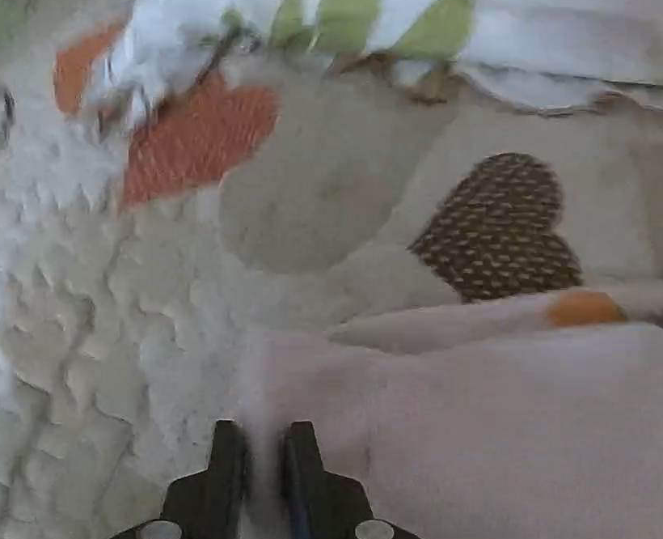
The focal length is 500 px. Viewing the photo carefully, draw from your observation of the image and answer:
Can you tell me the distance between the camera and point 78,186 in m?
0.238

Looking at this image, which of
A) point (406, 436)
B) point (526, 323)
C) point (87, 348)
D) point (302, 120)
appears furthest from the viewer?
point (302, 120)

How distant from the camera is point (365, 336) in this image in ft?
0.582

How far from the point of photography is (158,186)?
0.755 ft

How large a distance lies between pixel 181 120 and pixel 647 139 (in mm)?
238

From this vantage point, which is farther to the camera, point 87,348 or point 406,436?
point 87,348

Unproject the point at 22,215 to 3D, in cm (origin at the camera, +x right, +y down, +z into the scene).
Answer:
(-16.9, -3.3, 23.4)

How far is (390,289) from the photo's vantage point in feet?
0.629

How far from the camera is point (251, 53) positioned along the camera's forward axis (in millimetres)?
261

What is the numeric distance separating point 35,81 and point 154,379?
0.838 ft

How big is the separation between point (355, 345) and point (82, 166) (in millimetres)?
181

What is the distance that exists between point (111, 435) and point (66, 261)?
92 mm

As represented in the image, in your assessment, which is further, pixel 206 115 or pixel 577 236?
pixel 206 115

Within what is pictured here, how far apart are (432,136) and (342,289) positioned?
8.5cm

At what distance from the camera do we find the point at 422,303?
187 mm

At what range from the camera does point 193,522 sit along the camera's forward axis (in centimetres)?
7.9

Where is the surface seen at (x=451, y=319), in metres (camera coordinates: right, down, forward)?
(0.044, 0.018, 0.177)

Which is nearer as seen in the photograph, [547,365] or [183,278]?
[547,365]

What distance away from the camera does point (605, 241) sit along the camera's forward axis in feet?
0.604

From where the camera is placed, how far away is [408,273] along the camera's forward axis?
0.194 m

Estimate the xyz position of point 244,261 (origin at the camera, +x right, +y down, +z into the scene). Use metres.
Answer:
(-0.036, -0.004, 0.206)

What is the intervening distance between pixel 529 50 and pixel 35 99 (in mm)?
305

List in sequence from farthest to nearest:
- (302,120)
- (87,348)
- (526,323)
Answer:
(302,120) > (87,348) > (526,323)
